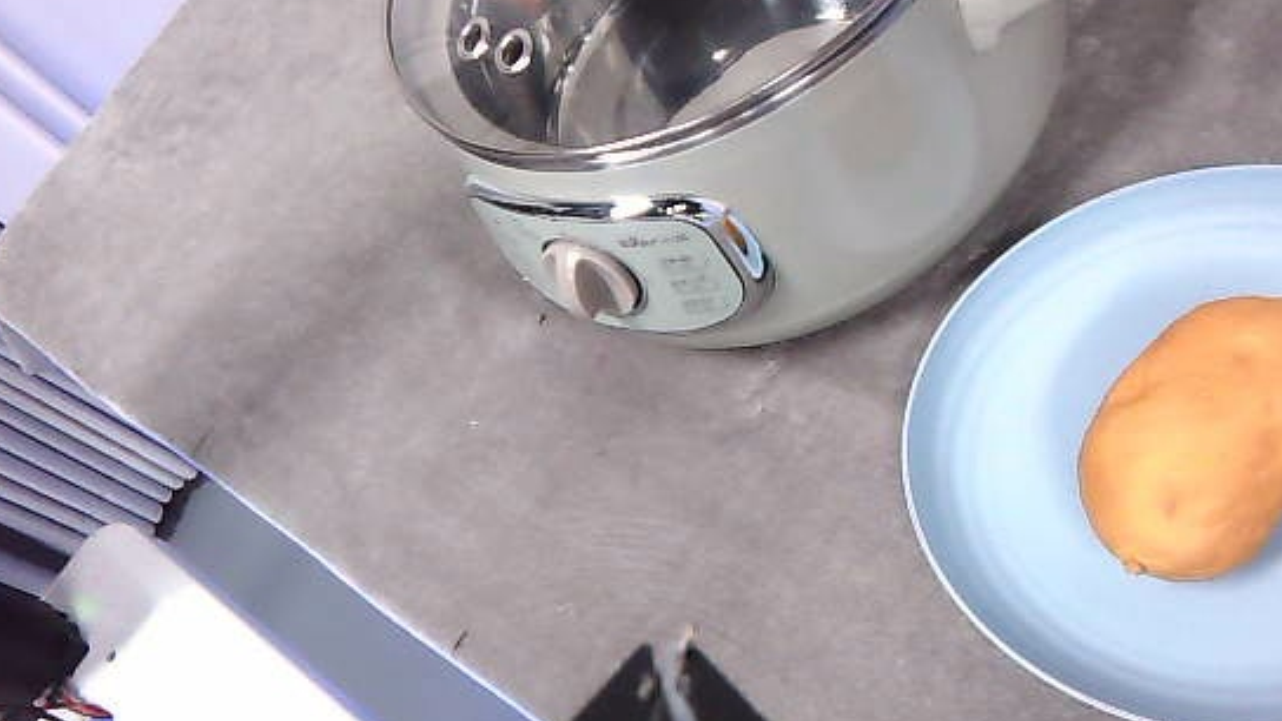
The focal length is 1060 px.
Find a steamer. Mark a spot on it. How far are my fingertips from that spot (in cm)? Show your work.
Where the fingertips would meet: at (666, 672), depth ~ 13.4 cm
Steamer: at (837, 168), depth ~ 35.2 cm
Forward = object depth - fingertip depth = 35.2 - 13.4 = 21.8 cm
Right of the fingertips ~ 5.7 cm
Down from the fingertips ~ -12.5 cm
Straight-line distance = sqrt(forward**2 + right**2 + down**2) = sqrt(21.8**2 + 5.7**2 + (-12.5)**2) = 25.8 cm
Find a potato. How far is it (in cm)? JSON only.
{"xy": [1212, 437], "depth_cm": 30.6}
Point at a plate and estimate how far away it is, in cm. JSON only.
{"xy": [1002, 545], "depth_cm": 37.1}
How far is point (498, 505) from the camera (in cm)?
47.8
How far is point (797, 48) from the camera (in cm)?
49.9
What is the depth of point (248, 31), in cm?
73.9
